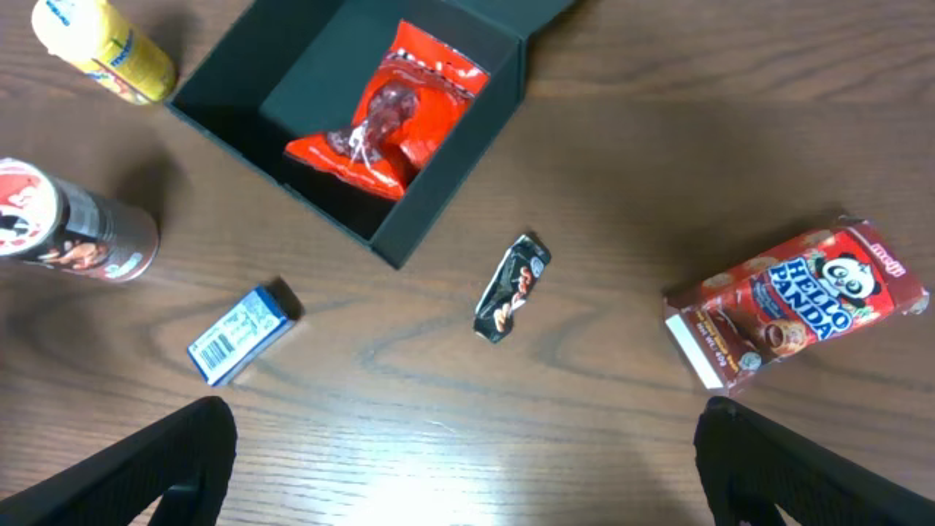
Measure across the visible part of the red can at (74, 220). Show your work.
True span: about 6.1 cm
Endpoints: (62, 271), (82, 190)
Apparent span = sqrt((82 - 62)^2 + (271 - 190)^2) = 83 px
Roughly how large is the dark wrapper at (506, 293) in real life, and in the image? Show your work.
True span: about 8.1 cm
Endpoints: (483, 335), (536, 243)
Apparent span = sqrt((536 - 483)^2 + (335 - 243)^2) = 106 px
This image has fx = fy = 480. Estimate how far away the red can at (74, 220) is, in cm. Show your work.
Depth = focal length * true span / apparent span = 480 * 6.1 / 83 = 35.3 cm
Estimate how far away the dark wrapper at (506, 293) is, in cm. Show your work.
Depth = focal length * true span / apparent span = 480 * 8.1 / 106 = 36.7 cm
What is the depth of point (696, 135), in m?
0.38
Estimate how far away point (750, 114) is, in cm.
38.3
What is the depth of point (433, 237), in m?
0.39
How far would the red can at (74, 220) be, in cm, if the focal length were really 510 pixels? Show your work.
Depth = focal length * true span / apparent span = 510 * 6.1 / 83 = 37.5 cm
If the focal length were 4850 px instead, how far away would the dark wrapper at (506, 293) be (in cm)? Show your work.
Depth = focal length * true span / apparent span = 4850 * 8.1 / 106 = 370.6 cm
